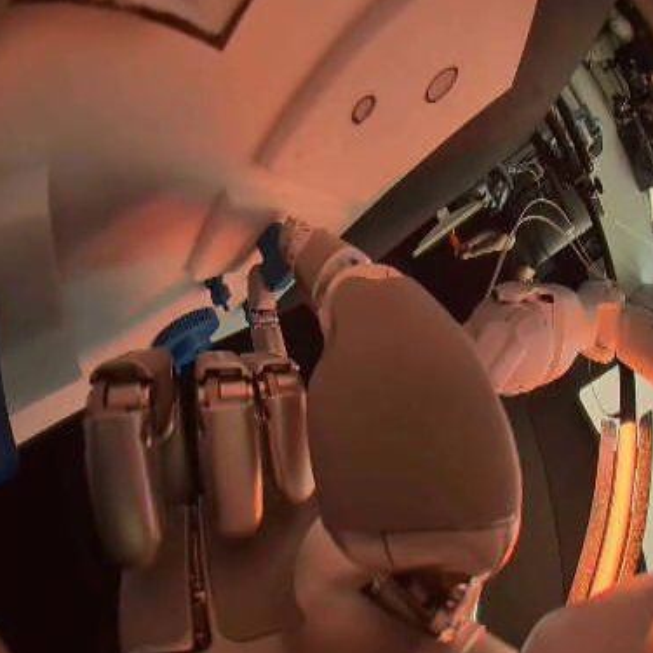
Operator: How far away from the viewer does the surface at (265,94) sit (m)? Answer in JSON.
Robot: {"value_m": 0.062}
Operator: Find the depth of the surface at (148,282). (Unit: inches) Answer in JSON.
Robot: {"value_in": 3.9}
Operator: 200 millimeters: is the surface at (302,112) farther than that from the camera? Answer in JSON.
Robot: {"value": false}
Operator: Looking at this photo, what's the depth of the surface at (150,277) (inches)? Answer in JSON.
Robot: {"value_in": 3.8}
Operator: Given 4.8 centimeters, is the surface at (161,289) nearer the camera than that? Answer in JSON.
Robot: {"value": false}
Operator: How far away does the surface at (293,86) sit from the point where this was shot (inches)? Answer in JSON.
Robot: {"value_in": 2.6}
